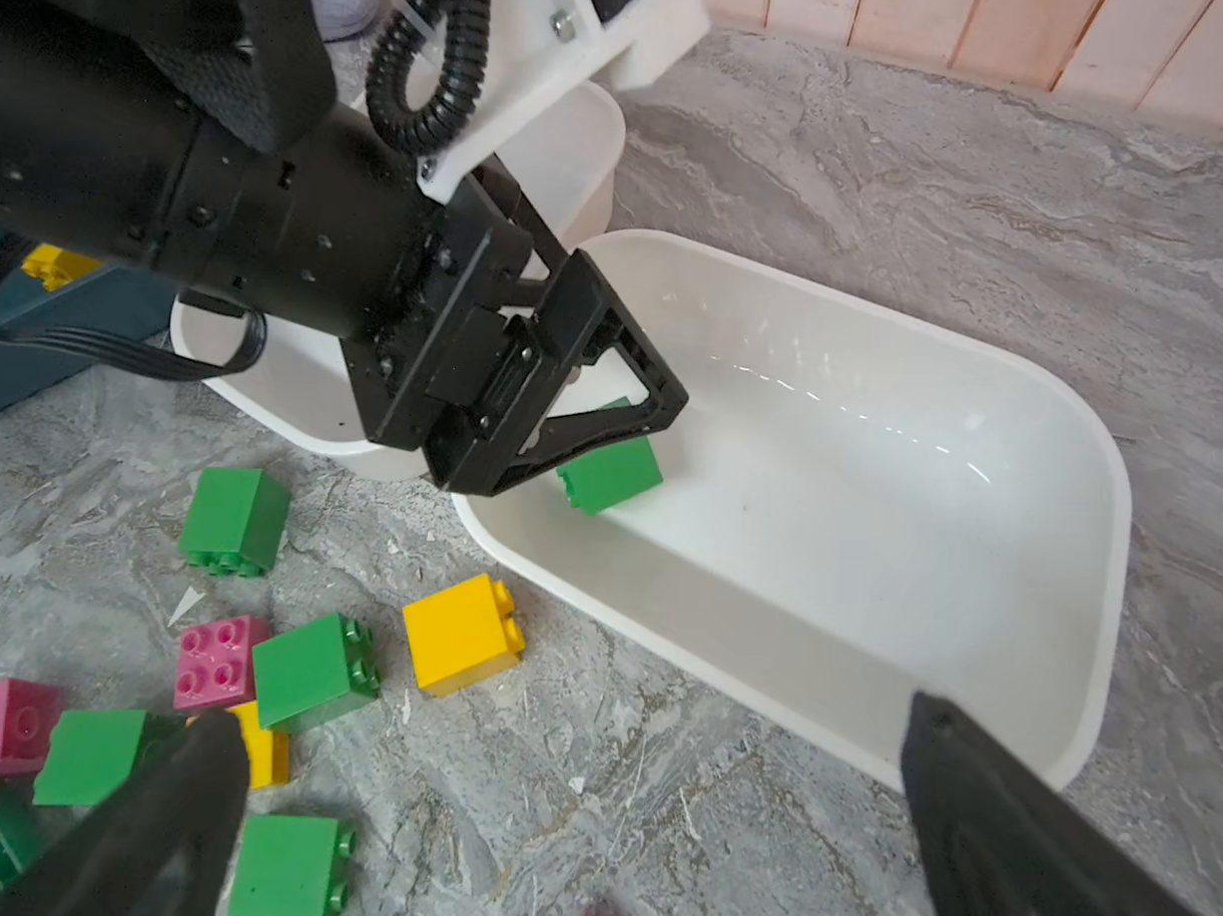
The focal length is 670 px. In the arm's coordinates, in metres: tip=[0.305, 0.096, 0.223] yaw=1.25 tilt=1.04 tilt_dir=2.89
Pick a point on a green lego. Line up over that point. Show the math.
Green lego: pixel (612, 474)
Where the gripper would land: (620, 787)
Gap right in the picture ~ 0.003 m
Gap up in the picture ~ 0.112 m
Picture right, in the arm's axes = (cos(yaw), sin(yaw)) = (cos(1.25), sin(1.25)) = (0.315, 0.949)
Picture up, in the arm's axes = (-sin(yaw), cos(yaw)) = (-0.949, 0.315)
Move = gap right * picture right + gap up * picture up = 0.003 * (0.315, 0.949) + 0.112 * (-0.949, 0.315) = (-0.105, 0.038) m
Target = tip + move = (0.305, 0.096) + (-0.105, 0.038) = (0.200, 0.134) m
Length of the move = sqrt((-0.105)**2 + 0.038**2) = 0.112 m
Lined up already (within 0.02 m)? 0.112 >= 0.02, so no
